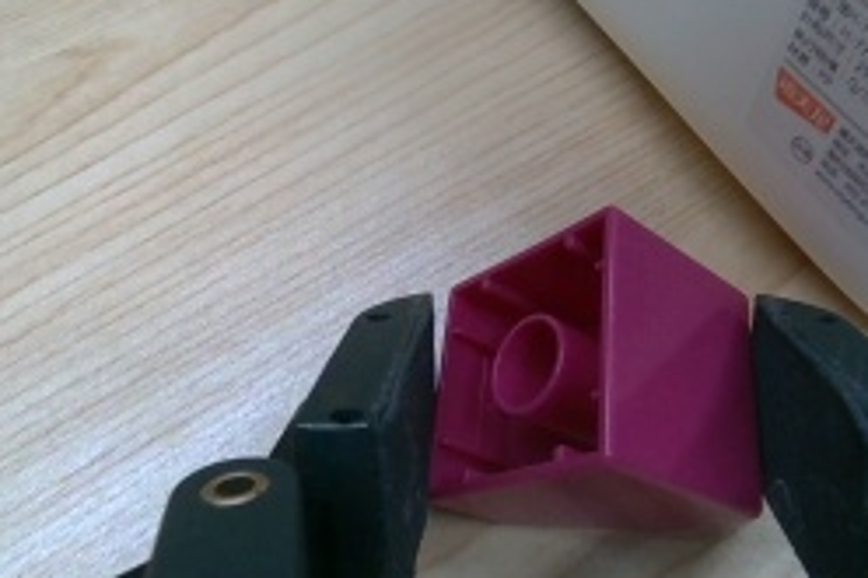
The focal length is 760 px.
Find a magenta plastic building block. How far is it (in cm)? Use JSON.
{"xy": [649, 380], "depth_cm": 7.9}
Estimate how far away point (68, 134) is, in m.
0.131
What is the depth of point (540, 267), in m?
0.091
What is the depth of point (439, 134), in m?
0.134
